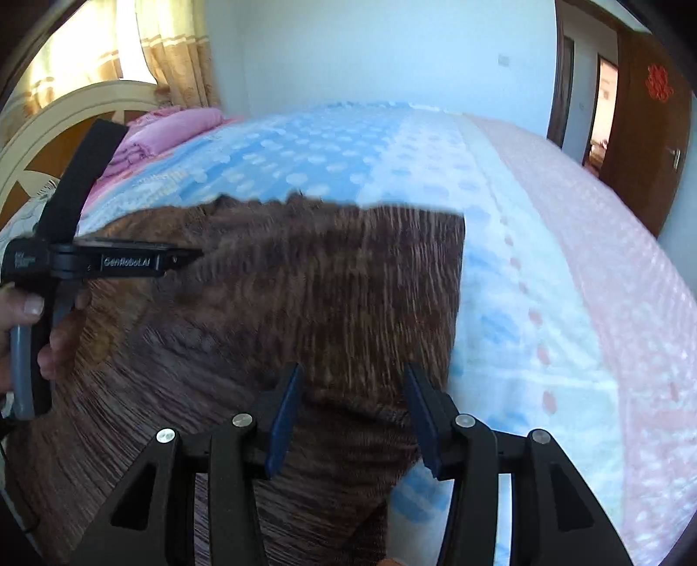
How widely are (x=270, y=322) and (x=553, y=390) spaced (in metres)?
0.177

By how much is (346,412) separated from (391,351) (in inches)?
1.60

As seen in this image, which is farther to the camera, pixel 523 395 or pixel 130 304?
pixel 130 304

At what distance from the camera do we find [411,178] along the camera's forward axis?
30.3 centimetres

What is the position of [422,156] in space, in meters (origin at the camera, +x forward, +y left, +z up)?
(0.368, -0.112, 0.225)

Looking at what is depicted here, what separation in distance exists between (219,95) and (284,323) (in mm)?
2075

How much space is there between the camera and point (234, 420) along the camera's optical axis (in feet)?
0.233

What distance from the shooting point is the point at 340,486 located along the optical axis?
93 millimetres

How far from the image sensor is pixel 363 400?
12.2 centimetres

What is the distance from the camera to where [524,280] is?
0.180 metres

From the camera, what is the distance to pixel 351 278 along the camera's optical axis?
173mm

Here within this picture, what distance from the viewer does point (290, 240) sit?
0.205 m

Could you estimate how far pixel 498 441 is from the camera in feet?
0.217

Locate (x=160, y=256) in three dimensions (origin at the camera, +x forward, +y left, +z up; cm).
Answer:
(14.5, 12.9, 2.9)

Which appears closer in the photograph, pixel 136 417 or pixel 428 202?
pixel 136 417

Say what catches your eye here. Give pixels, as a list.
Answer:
- pale pink strip (610,270)
- headboard (65,131)

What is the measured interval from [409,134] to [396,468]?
58.4 cm

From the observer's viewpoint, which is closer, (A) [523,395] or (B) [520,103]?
(A) [523,395]
